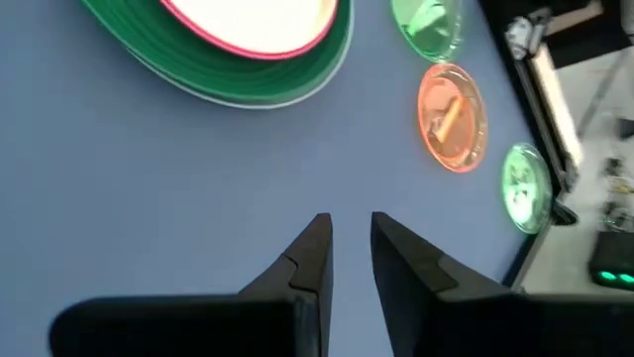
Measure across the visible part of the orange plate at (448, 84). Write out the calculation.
Actual size ≈ 18.2 cm
Edges: (452, 63), (452, 171)
Size in the image = 171 - 63 = 108 px
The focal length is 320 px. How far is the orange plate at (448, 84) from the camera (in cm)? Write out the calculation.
Depth = focal length × actual size / size in the image = 320 × 18.2 / 108 = 53.9 cm
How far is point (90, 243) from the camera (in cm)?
23.6
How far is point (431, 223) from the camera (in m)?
0.460
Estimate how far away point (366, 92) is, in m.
0.415
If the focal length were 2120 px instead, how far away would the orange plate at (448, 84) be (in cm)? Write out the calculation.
Depth = focal length × actual size / size in the image = 2120 × 18.2 / 108 = 357.3 cm
